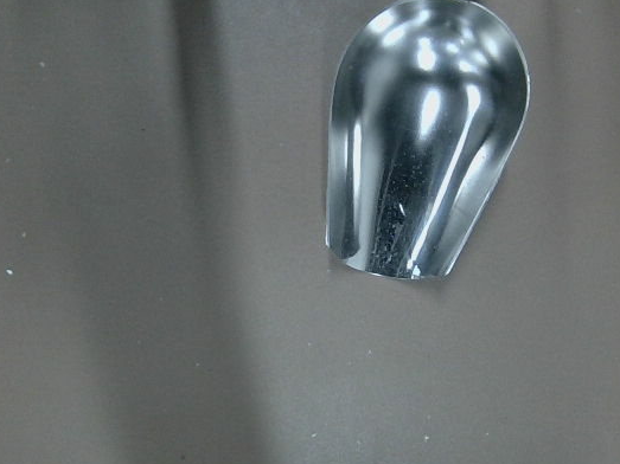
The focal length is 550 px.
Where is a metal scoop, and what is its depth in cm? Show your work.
Position in the image: (434, 82)
Endpoints: (332, 111), (517, 133)
Size in the image = √((517 - 332)² + (133 - 111)²) = 186 px
Physical size ≈ 9.7 cm
Distance from the camera = focal length · physical size / size in the image = 550 · 9.7 / 186 = 28.7 cm
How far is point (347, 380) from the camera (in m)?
0.324
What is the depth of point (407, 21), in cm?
27.3
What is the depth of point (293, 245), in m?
0.315
